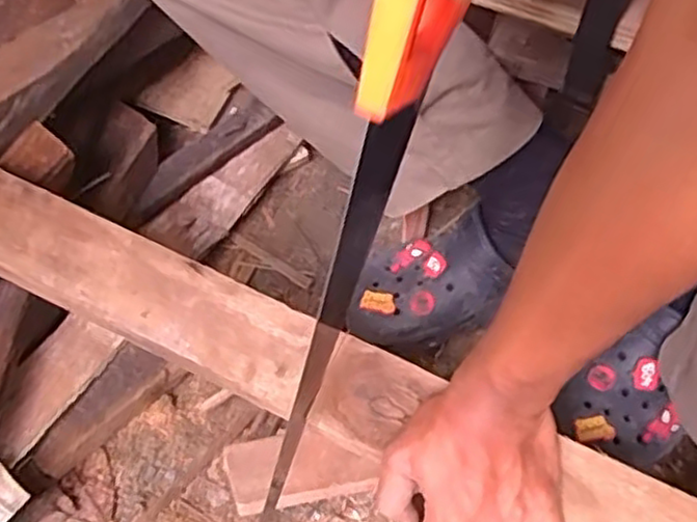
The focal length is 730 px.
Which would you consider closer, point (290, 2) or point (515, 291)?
point (515, 291)

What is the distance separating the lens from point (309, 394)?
0.464m

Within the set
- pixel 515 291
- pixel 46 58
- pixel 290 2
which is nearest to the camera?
pixel 515 291

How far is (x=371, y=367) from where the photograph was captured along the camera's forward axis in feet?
1.540

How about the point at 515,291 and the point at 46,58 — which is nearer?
the point at 515,291

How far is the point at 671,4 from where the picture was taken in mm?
228

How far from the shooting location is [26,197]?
1.751 ft

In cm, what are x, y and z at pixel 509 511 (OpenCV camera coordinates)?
(9.4, 14.7, 40.3)

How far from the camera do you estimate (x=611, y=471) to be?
435 mm

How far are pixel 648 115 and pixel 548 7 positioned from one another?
318 mm

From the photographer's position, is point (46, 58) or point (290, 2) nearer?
point (290, 2)

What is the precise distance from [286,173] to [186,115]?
116 mm

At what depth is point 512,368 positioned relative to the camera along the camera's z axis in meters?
0.363

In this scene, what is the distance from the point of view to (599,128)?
0.268 meters

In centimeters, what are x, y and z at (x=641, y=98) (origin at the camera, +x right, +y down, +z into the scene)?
(9.2, -4.8, 24.2)

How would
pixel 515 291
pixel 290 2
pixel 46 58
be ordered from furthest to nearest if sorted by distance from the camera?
1. pixel 46 58
2. pixel 290 2
3. pixel 515 291

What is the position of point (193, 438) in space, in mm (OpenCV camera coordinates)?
(-146, 172, 665)

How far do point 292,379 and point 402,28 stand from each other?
23.2cm

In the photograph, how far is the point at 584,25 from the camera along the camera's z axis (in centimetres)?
52.5

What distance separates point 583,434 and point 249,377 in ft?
0.884

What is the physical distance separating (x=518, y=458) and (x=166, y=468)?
0.367m

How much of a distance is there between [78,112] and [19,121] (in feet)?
0.185

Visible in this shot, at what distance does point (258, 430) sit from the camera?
0.668m
